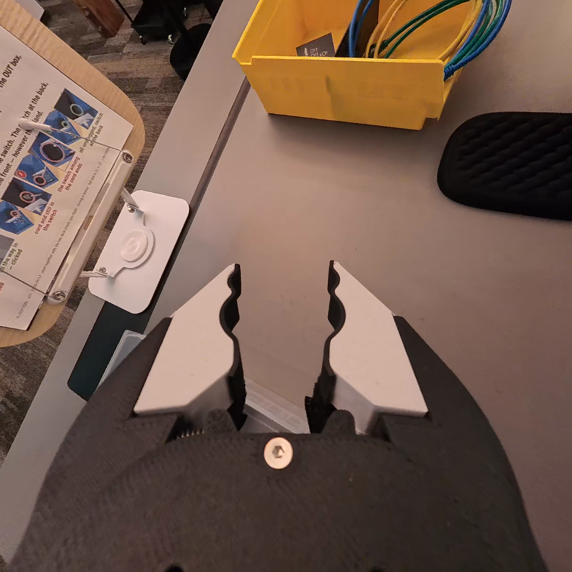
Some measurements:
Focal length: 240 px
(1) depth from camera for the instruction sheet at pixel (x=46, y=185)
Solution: 27.0 centimetres
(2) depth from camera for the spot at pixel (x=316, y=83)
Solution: 33.3 centimetres
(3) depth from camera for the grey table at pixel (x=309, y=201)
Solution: 37.5 centimetres
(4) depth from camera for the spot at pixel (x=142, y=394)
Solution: 6.6 centimetres
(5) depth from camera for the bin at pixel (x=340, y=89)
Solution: 32.8 centimetres
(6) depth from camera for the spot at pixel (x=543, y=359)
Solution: 25.1 centimetres
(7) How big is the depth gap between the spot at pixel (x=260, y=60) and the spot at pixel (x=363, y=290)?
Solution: 22.6 centimetres
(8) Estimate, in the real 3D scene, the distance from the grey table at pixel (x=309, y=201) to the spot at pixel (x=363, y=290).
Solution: 30.0 centimetres
